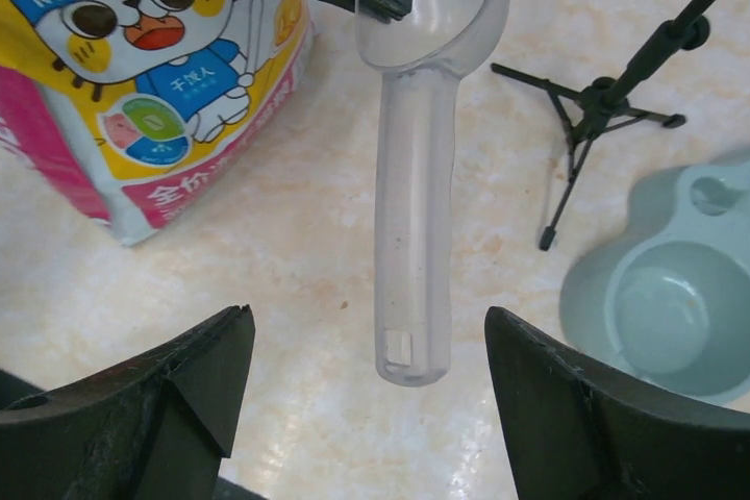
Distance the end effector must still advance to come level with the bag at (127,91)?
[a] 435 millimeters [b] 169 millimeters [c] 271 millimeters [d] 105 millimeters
b

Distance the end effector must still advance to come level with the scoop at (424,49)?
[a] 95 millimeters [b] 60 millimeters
a

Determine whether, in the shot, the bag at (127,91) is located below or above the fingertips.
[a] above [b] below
a

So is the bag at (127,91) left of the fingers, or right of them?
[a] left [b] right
a

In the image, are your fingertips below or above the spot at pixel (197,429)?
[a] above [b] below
a

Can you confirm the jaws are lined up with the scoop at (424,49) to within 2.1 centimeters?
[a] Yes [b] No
b

